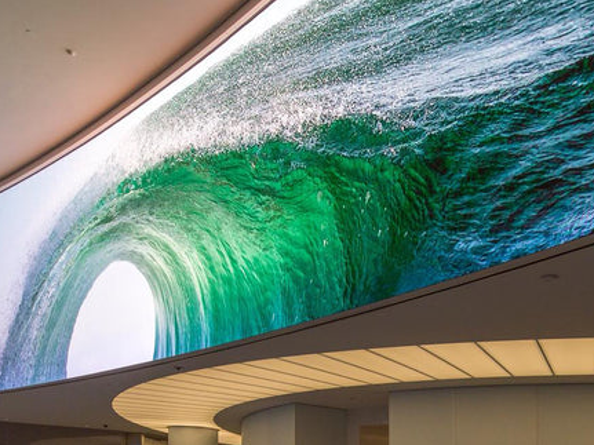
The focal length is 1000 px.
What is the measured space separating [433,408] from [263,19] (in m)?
8.53

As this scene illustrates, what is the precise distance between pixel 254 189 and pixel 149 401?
11029 mm

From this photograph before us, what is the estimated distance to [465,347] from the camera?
13307mm

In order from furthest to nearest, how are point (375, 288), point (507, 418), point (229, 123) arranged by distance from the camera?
point (507, 418)
point (229, 123)
point (375, 288)

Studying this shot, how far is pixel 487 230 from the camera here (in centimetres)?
839

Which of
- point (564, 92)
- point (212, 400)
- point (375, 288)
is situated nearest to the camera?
point (564, 92)

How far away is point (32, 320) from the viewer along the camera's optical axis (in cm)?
2073

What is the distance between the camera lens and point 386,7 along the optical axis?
10.3 m

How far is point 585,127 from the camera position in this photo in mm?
7448

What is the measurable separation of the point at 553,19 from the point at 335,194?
3940 millimetres

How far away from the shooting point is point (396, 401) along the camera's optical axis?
18542 millimetres

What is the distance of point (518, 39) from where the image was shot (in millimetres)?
8288

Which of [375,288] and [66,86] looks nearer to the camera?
[375,288]

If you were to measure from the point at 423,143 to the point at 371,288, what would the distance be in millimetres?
1675

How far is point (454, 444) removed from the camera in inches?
687

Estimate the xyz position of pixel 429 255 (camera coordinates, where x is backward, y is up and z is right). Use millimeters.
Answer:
(-9181, -305, 1221)

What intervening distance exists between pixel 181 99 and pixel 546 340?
608cm

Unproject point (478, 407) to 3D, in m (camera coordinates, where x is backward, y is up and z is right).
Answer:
(-17.27, -3.25, 3.19)

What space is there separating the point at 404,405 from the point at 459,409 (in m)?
1.23

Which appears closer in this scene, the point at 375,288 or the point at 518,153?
the point at 518,153

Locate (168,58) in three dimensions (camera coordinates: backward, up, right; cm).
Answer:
(-1411, 223, -171)

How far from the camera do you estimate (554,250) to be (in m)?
7.62
